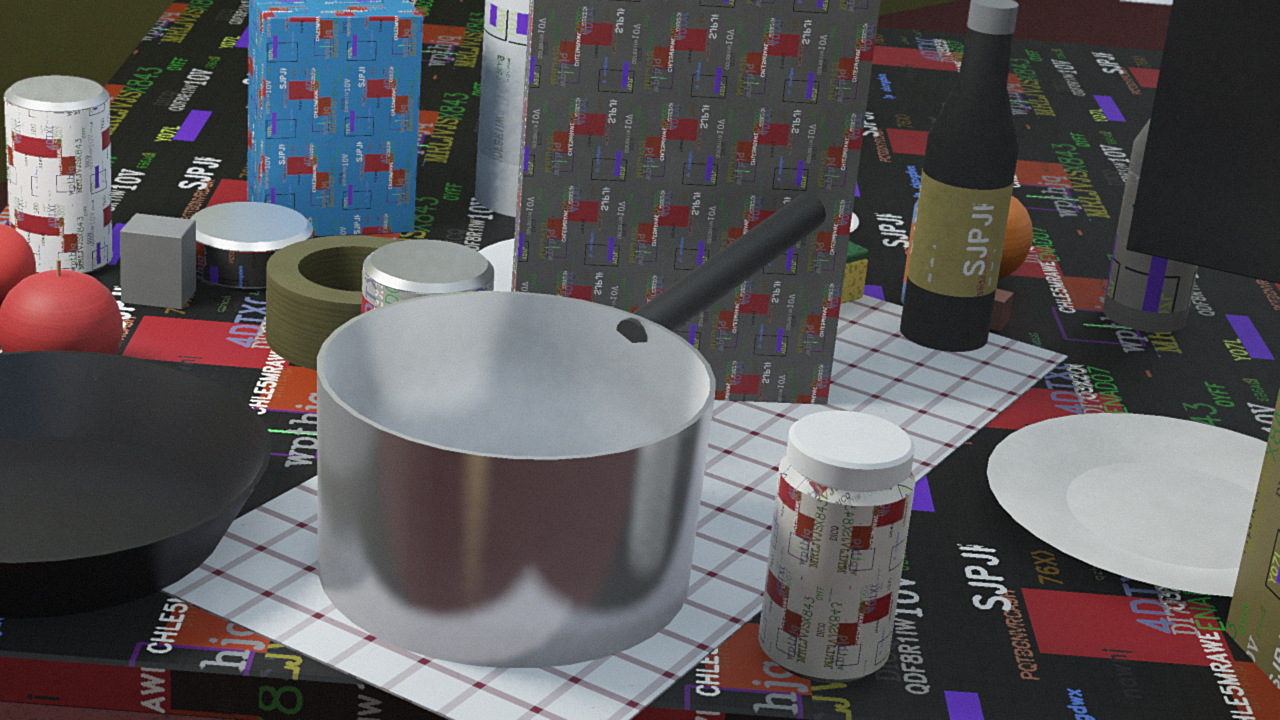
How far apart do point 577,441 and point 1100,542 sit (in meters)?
0.295

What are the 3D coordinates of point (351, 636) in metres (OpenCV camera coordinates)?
(-0.141, 0.135, 1.057)

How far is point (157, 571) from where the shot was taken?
106.2 centimetres

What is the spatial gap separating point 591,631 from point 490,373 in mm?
197

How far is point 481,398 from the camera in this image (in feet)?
3.915

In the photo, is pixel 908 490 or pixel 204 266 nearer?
pixel 908 490

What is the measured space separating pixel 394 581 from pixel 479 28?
110.9cm

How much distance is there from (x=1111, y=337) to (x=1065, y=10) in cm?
422.9

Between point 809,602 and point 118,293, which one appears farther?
point 118,293

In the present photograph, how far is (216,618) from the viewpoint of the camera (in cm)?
106.4

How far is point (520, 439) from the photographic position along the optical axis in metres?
1.205

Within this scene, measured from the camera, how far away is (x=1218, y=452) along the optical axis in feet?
4.301

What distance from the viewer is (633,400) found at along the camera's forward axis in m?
1.171

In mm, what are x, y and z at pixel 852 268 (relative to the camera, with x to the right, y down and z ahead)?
(147, -63, 1493)

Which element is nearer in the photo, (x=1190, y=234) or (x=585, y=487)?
(x=585, y=487)

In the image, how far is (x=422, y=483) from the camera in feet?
3.306

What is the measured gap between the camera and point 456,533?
101.3cm
